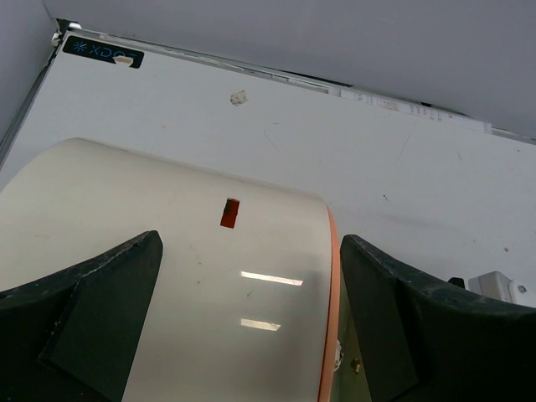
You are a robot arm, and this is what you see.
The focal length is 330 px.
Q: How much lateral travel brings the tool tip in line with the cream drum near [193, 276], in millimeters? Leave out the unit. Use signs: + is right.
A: -26
